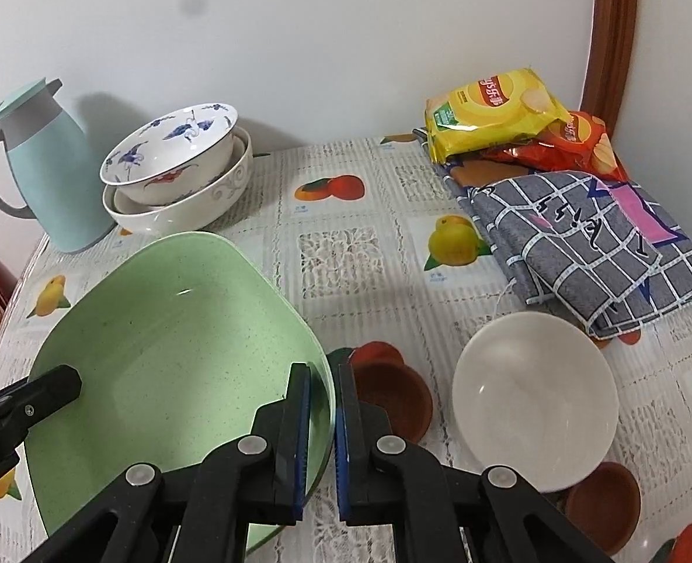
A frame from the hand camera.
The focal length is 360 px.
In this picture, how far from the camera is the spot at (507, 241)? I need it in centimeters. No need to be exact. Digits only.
31
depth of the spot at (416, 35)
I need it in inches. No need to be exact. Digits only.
16
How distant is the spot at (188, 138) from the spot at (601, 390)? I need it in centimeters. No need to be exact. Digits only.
53
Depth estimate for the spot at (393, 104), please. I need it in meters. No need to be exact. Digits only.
0.48
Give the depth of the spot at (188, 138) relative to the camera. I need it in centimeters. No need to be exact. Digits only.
43
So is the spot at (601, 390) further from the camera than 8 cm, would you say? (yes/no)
yes
